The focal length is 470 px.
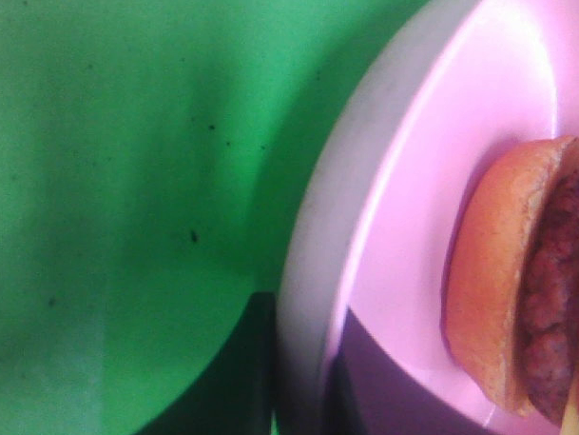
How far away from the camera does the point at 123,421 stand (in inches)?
5.25

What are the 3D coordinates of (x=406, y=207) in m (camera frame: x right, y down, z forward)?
(0.036, -0.003, 0.145)

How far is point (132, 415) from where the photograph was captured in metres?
0.134

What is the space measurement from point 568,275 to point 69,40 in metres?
0.145

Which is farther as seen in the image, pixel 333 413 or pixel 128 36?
pixel 128 36

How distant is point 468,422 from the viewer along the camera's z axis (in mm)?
67

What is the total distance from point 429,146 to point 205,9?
0.075 meters

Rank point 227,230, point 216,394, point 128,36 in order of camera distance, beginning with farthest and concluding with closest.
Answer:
point 227,230 > point 128,36 > point 216,394

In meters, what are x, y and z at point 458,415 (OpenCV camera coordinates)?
(0.024, 0.028, 0.069)

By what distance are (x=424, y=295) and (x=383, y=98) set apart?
0.289 ft

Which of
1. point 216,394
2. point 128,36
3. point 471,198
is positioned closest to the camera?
point 216,394

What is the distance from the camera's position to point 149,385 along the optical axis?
13.5cm

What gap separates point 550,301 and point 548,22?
8.9 cm

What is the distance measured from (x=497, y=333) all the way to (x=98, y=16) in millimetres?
143

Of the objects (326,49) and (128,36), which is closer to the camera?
(128,36)

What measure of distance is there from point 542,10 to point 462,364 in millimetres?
118

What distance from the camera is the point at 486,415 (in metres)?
0.189

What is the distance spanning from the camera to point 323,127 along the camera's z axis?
0.150m

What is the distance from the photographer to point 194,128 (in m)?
0.127

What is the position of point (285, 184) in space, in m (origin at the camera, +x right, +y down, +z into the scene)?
(-0.001, -0.010, 0.146)

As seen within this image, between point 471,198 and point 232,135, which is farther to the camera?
point 471,198

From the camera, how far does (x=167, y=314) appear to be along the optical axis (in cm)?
13.3

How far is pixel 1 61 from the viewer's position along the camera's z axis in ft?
0.331
